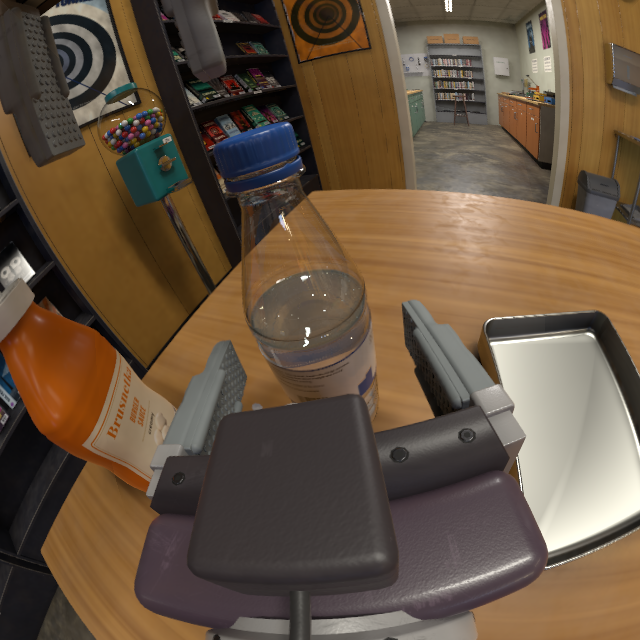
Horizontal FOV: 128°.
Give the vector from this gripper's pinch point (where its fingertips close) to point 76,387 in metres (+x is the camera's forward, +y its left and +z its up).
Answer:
(-0.045, 0.132, -0.024)

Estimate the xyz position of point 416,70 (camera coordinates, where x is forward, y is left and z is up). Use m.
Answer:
(4.811, -2.343, 6.057)

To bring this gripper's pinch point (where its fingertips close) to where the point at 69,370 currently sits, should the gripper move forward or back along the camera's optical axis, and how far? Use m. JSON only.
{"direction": "back", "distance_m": 0.045}

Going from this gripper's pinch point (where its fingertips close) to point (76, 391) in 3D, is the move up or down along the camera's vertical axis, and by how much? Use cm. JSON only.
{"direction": "down", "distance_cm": 2.6}

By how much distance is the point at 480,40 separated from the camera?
3543 millimetres

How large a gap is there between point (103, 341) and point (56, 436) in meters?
0.07

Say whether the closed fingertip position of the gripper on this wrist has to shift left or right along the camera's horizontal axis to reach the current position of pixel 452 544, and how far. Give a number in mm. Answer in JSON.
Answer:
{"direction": "right", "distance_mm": 26}

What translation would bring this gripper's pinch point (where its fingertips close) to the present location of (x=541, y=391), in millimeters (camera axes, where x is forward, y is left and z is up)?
(25, -184, -47)

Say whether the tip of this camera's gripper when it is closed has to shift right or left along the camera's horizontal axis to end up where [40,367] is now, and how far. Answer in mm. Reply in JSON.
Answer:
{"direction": "left", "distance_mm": 143}

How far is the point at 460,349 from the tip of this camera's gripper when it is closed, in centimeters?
7.8

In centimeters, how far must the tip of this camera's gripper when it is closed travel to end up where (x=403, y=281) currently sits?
19.6

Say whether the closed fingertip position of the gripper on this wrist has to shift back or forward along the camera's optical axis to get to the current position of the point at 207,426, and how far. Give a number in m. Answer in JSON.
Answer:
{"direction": "back", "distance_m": 0.056}

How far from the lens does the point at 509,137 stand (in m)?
3.88

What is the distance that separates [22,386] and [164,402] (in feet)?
0.39

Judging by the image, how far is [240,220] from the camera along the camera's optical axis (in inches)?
71.53

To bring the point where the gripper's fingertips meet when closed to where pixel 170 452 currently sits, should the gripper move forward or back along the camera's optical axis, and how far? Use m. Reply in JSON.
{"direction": "back", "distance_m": 0.072}

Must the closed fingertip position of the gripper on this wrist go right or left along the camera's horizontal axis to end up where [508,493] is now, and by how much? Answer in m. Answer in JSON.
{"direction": "right", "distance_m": 0.040}

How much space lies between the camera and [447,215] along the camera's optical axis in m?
0.41

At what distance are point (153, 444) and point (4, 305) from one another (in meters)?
0.13

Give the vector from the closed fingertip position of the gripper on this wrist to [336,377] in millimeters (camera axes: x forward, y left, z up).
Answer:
(-15, -9, -17)
